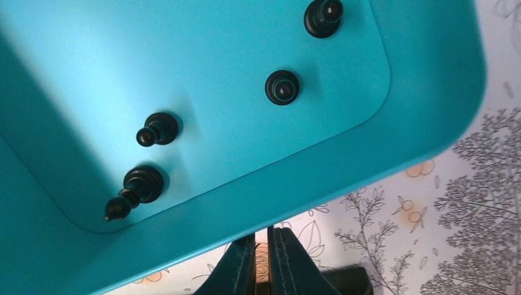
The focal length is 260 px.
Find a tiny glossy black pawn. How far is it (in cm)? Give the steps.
Position in the image: (158, 133)
Opposite edges: (138, 131), (178, 126)
Apparent size = √((178 − 138)² + (131 − 126)²) = 40 px
Actual size ≈ 1.8 cm
Depth = focal length × actual size ÷ apparent size = 260 × 1.8 ÷ 40 = 11.7 cm
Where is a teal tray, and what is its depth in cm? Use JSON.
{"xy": [107, 62], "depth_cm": 12.1}
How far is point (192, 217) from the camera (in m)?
0.116
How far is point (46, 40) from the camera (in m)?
0.119
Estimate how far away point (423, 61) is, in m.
0.093
